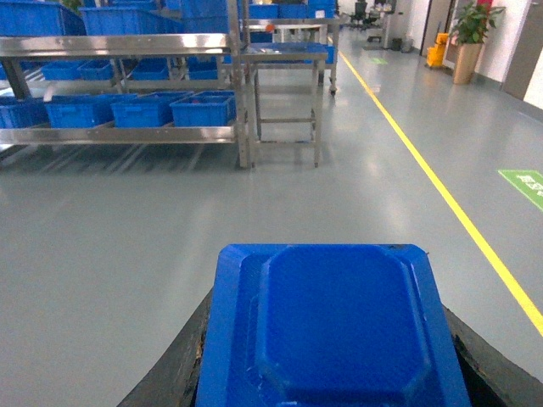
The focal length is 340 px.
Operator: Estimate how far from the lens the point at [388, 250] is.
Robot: 74 millimeters
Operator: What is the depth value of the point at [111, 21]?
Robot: 1957 millimeters
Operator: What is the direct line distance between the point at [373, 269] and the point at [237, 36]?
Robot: 2260 millimeters
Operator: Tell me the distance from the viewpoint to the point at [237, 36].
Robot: 2046 millimeters
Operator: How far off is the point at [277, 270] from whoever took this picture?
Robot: 70 millimeters
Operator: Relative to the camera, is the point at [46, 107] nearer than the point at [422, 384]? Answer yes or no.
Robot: no
